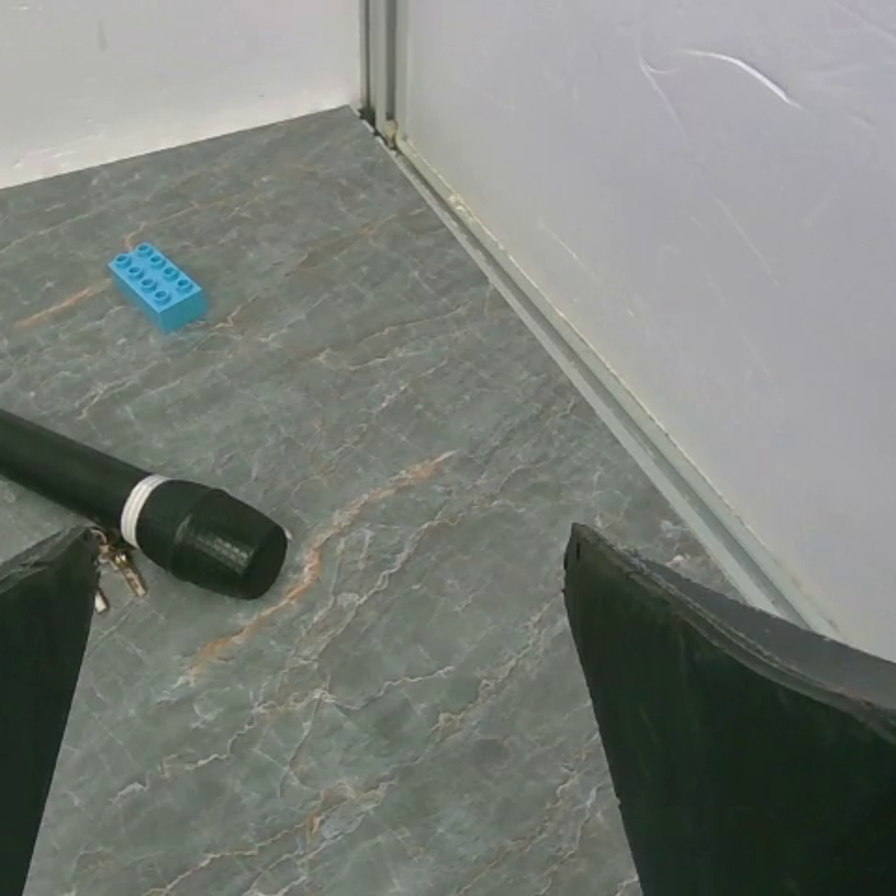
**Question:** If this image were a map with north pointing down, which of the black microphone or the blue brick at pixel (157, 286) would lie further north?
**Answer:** The black microphone.

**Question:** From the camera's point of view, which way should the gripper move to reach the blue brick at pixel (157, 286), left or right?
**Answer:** Left.

